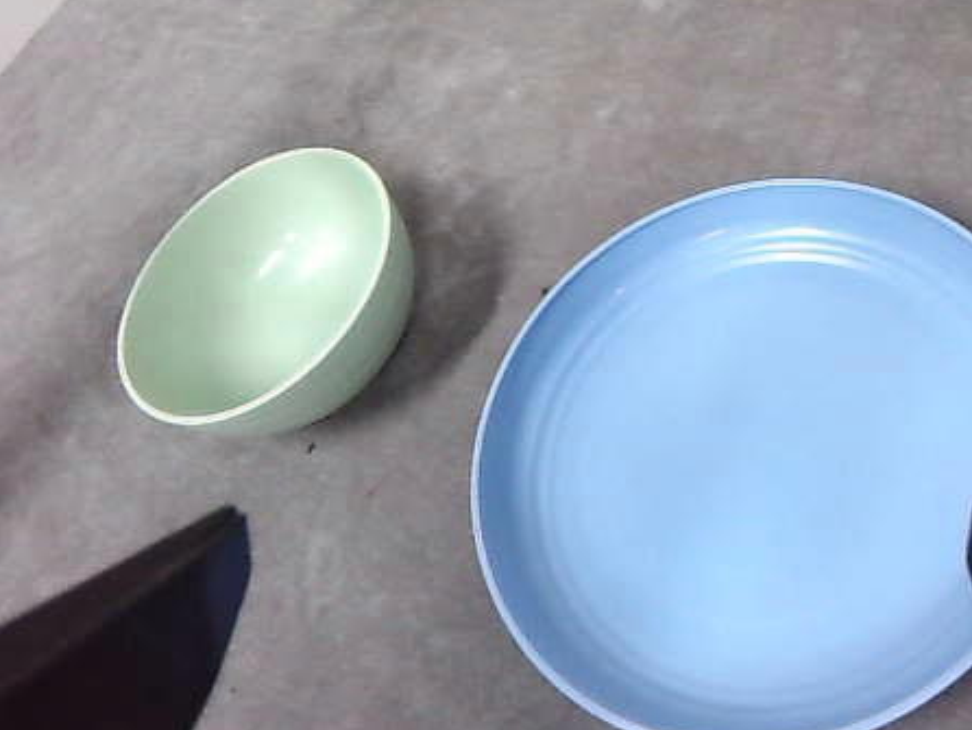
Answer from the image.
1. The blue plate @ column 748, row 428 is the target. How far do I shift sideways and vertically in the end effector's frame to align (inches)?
Right by 1.9 inches and down by 3.7 inches.
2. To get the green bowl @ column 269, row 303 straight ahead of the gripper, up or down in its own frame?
Down.
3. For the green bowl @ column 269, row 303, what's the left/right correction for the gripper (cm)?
Left by 16.4 centimeters.
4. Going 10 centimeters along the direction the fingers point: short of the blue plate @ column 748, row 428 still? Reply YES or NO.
YES.
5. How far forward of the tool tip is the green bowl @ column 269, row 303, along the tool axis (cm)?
33.9 centimeters.
